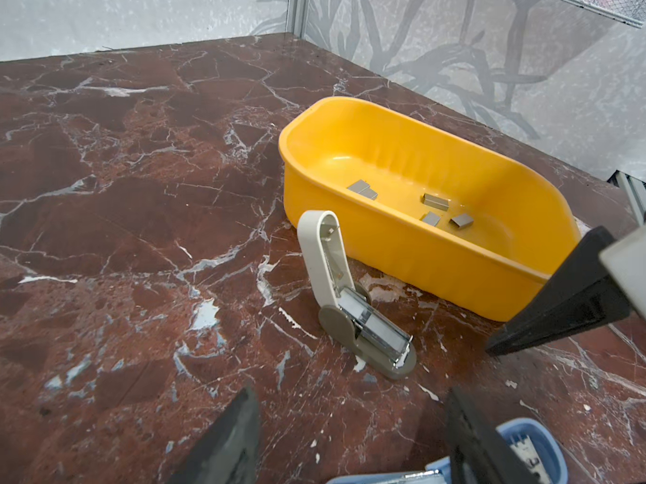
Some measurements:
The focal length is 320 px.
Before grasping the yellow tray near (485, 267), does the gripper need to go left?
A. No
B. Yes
A. No
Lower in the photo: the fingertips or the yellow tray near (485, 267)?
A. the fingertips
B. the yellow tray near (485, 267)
A. the fingertips
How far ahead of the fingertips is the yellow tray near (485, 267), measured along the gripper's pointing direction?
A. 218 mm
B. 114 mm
B. 114 mm
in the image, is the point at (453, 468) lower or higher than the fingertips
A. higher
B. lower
B. lower
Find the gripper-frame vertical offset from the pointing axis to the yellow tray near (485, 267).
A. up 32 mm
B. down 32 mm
B. down 32 mm
